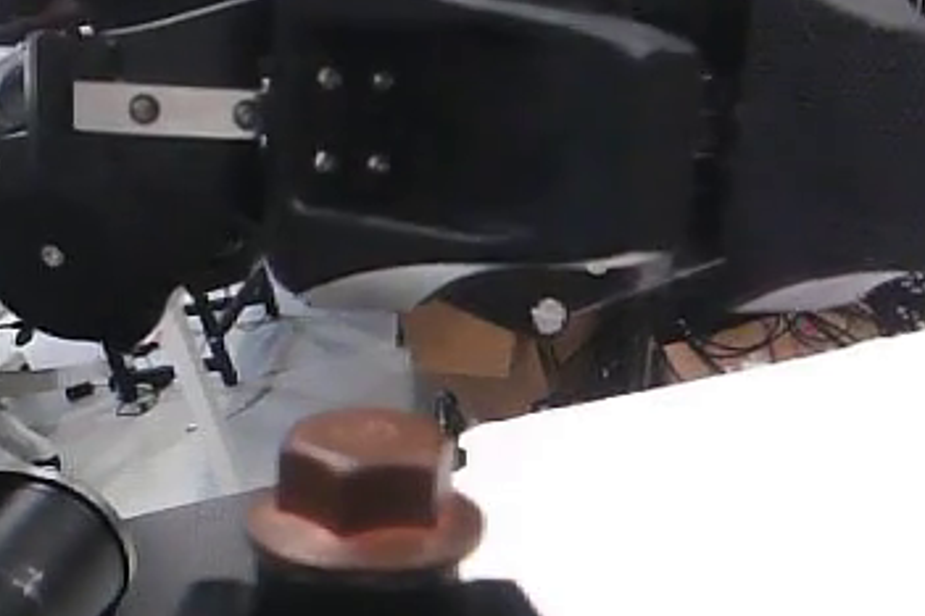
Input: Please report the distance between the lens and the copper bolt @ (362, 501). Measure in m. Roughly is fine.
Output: 0.10m
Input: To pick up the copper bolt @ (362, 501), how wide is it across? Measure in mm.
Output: 16mm
